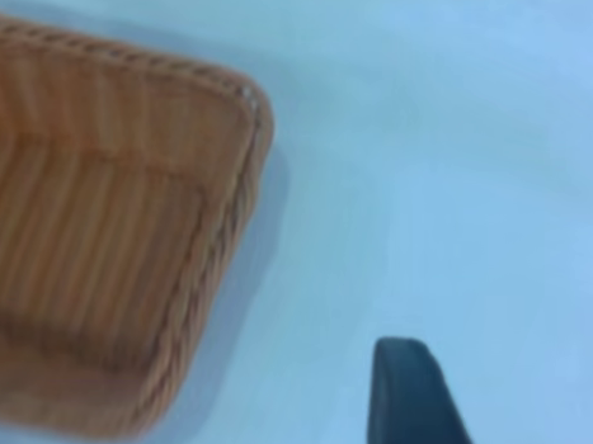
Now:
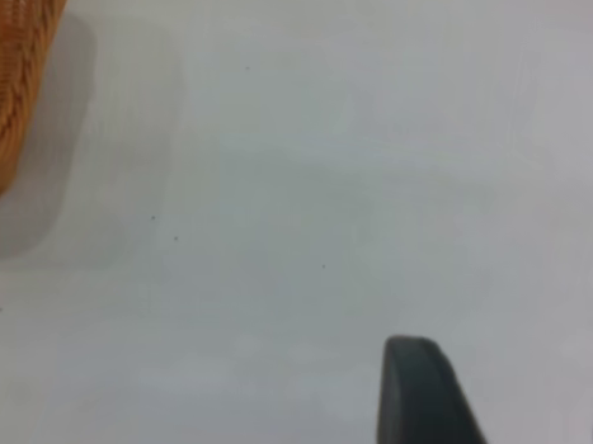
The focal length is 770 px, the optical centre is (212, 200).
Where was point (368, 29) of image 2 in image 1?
out of view
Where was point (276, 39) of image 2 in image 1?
[518, 221]
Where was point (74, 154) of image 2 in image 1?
[242, 339]
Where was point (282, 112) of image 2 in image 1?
[506, 333]
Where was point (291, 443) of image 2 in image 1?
out of view
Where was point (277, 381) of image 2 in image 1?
out of view
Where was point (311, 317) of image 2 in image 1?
out of view
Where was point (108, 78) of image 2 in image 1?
[298, 240]
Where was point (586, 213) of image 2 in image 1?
out of view
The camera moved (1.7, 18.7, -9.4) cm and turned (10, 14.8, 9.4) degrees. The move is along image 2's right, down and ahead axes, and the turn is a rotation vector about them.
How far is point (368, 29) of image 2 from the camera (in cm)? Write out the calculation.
Match in image 1: out of view, so can't triangulate
Depth by eye ≈ 56.4 cm
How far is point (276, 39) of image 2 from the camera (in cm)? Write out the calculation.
Match in image 1: (518, 221)
Lens distortion: small
Without the rotation = (518, 221) rotated by (-10, -14.8, -9.4) degrees = (318, 319)
Shift in y = 319 - 39 = 280 px
Pixels from centre = 319 - 200 = 119 px
Depth = (focal length * move down - pixels from centre * move ahead) / shift = (770 * 18.7 - 119 * (-9.4)) / 280 = (14399 - (-1118.6)) / 280 = 15517.6 / 280 = 55.4 cm
